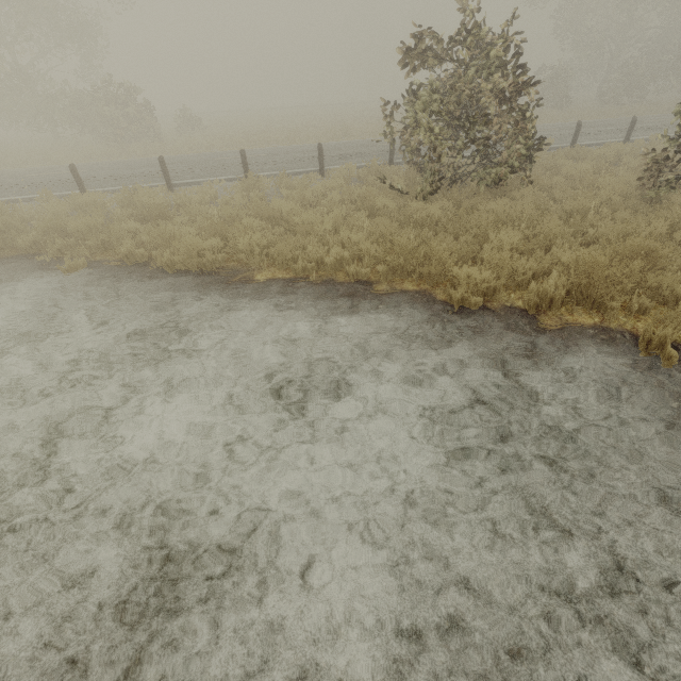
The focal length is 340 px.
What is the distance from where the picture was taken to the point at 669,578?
241 centimetres

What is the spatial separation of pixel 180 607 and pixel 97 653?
53cm

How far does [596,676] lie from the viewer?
6.75 feet

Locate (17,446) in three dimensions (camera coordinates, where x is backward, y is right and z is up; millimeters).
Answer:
(-3656, -3468, -1137)

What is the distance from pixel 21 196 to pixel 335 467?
14473 millimetres

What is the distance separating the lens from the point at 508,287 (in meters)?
5.40

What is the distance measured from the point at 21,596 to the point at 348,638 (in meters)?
2.46

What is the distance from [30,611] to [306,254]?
5.39m

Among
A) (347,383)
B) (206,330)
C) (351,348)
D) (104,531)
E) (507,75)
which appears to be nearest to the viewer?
(104,531)

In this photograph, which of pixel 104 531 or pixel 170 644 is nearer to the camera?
pixel 170 644

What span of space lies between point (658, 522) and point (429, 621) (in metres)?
2.00

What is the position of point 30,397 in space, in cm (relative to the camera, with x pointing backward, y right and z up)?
(-423, -386, -71)

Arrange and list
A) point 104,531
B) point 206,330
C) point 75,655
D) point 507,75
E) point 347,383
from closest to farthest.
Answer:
point 75,655 < point 104,531 < point 347,383 < point 206,330 < point 507,75

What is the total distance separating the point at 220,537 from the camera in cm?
280

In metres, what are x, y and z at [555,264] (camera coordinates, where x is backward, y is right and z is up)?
(-5.75, 3.64, 1.28)

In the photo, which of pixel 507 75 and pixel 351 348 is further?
pixel 507 75

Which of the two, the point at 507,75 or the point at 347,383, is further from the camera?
the point at 507,75

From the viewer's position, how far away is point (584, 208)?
7.11 meters

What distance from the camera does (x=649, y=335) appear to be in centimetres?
403

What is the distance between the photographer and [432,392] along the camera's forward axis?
3922 mm

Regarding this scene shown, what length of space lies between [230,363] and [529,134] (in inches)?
328

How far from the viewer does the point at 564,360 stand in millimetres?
4168
